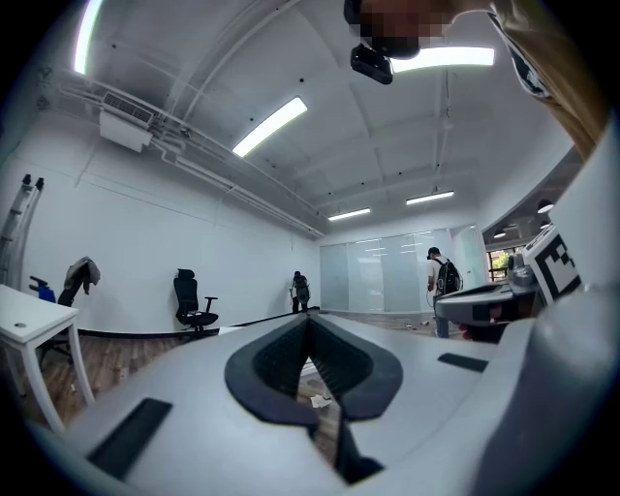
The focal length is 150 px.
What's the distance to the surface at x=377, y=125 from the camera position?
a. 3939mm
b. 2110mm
b.
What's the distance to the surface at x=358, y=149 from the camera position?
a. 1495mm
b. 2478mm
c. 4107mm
b.
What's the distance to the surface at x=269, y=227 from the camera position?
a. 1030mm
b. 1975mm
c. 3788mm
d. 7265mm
c.
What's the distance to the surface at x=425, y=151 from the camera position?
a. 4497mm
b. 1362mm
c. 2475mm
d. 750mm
c.
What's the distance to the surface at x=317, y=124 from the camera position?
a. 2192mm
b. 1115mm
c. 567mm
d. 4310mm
a.
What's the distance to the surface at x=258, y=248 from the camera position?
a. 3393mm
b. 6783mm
a.
